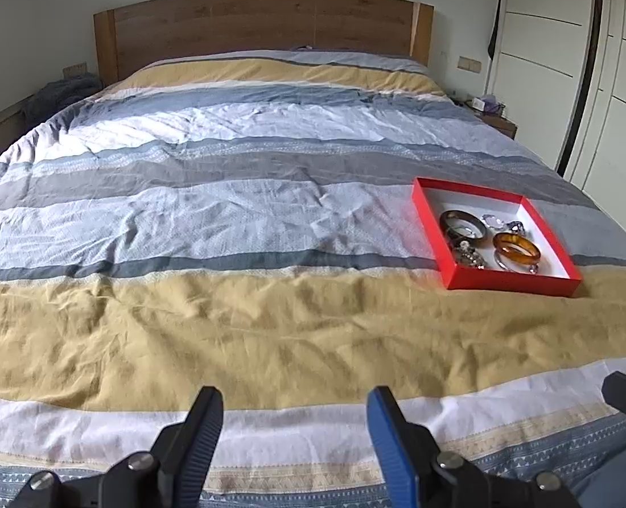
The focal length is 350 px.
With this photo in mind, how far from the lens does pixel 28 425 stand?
0.193 meters

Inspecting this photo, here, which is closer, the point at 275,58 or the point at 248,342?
the point at 248,342

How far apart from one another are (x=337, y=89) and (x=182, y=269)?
114.9 cm

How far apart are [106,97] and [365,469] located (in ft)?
5.271

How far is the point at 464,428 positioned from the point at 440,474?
8.05 inches

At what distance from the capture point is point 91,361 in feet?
0.850

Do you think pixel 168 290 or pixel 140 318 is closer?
pixel 140 318

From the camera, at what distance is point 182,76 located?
1302mm

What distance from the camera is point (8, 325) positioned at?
0.273m

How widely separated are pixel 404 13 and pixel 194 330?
6.686 ft

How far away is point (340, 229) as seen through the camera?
447mm

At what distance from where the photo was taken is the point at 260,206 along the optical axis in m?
0.477

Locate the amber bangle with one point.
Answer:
(517, 250)

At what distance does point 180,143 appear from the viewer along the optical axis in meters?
0.698

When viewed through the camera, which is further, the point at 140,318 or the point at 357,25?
the point at 357,25

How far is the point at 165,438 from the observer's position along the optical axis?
0.252 ft

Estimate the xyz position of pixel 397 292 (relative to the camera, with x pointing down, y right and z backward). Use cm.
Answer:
(3.8, 8.8, -35.5)

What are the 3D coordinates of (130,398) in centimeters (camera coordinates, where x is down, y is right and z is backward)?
(11.2, -14.7, -23.5)
